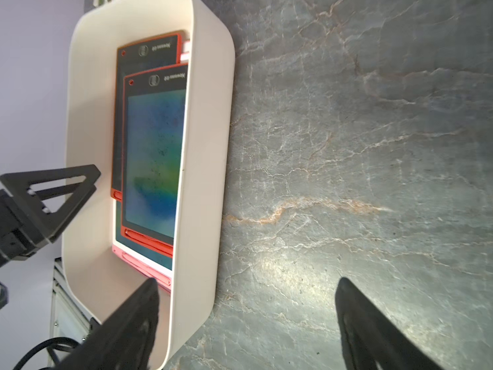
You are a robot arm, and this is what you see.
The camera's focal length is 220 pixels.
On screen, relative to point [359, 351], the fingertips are higher.
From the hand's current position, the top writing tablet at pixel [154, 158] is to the left.
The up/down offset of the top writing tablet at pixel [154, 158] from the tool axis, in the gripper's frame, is 1.5 inches down.
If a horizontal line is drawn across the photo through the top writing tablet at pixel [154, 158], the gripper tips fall below it.
